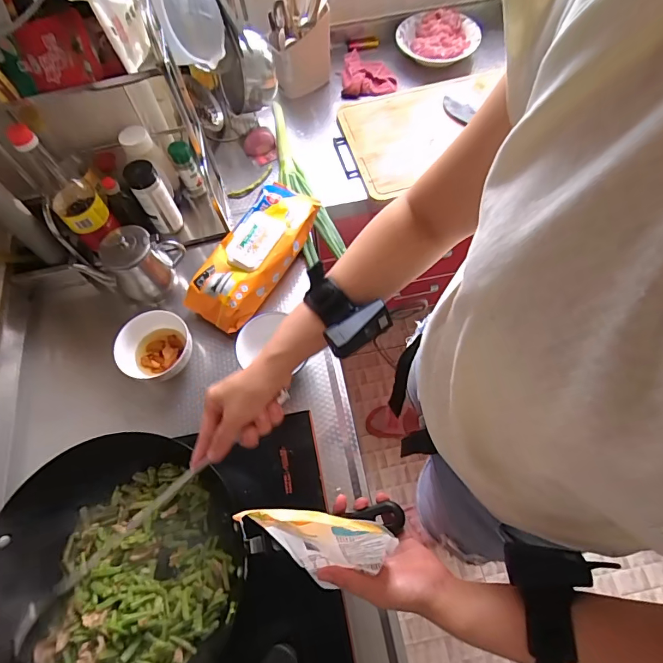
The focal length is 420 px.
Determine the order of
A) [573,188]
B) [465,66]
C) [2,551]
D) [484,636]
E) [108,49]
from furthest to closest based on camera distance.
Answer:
[465,66], [108,49], [2,551], [484,636], [573,188]

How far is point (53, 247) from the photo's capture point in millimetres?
793

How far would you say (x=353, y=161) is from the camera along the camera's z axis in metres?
0.952

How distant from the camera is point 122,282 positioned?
77.8 cm

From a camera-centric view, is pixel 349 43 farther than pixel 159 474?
Yes

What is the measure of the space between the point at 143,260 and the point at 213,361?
21.2cm

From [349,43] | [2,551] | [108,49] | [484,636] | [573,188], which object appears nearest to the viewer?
[573,188]

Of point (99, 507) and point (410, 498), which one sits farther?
point (410, 498)

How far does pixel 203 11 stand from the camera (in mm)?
798

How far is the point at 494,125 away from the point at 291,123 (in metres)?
0.820

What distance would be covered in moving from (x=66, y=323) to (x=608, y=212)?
0.958m

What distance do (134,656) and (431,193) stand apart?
608 mm

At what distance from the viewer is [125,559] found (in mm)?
549

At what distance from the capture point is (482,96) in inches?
40.78

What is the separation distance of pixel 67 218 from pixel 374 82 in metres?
0.782

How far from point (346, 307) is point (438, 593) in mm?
294

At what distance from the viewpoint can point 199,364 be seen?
0.754 m

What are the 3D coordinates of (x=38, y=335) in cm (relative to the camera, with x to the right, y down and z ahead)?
(-59.5, 0.8, 85.0)

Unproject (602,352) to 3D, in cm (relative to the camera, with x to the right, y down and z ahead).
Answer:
(14.1, 1.1, 22.3)

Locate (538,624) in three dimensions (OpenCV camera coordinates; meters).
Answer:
(0.180, 0.255, 0.372)

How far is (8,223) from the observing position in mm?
733

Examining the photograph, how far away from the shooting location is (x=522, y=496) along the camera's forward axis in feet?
1.338

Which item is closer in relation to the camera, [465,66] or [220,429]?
[220,429]
